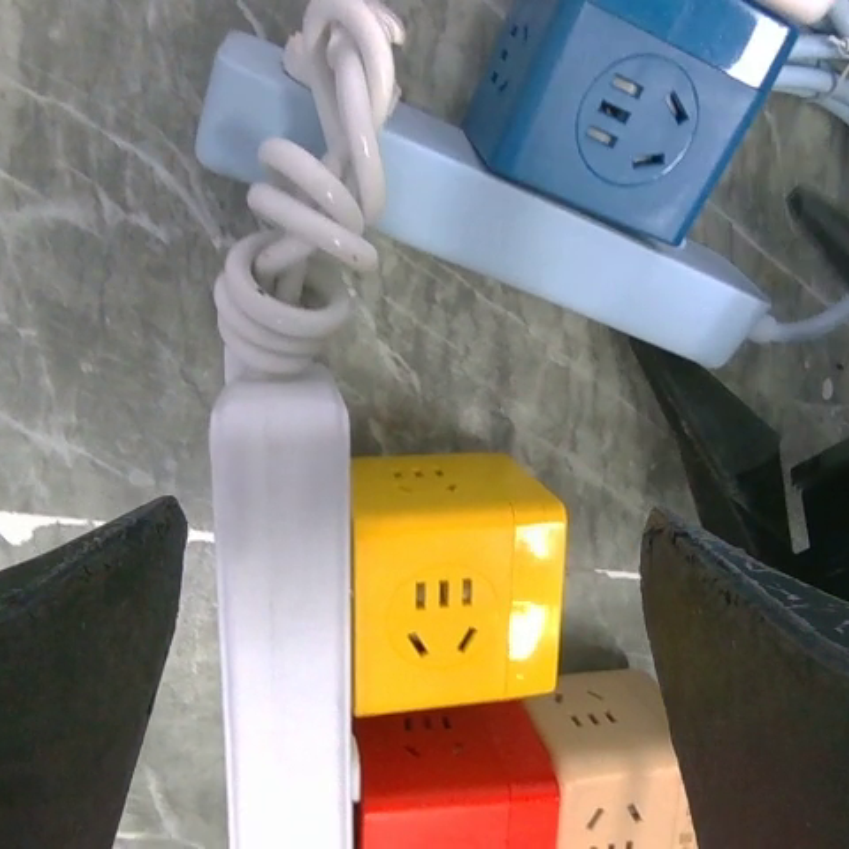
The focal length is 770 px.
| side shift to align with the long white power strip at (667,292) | 71mm right |
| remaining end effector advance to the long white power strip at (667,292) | 91mm |
